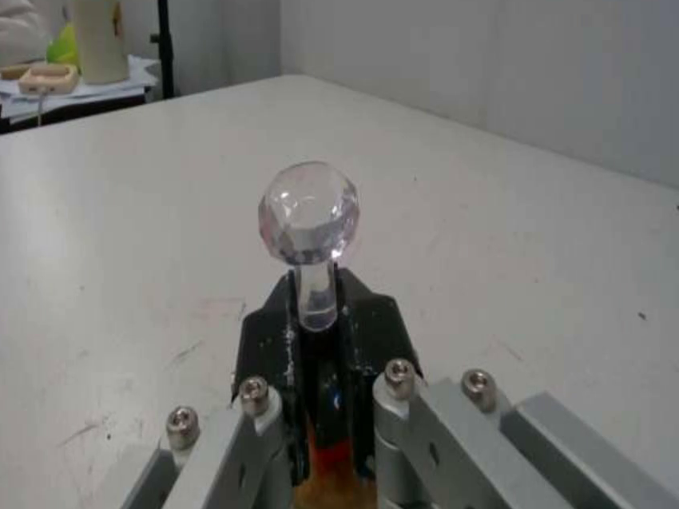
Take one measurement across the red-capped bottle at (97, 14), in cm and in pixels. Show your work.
Actual size ≈ 8.8 cm
Edges: (71, 19), (120, 11)
Size in pixels = sqrt((120 - 71)^2 + (19 - 11)^2) = 50 px
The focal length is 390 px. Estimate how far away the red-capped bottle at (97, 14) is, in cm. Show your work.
Distance = focal length * actual size / size in pixels = 390 * 8.8 / 50 = 68.6 cm
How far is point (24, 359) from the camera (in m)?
0.17
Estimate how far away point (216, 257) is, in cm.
23.6
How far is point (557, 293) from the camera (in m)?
0.22
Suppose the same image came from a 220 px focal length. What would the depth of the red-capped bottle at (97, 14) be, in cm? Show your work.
Distance = focal length * actual size / size in pixels = 220 * 8.8 / 50 = 38.7 cm
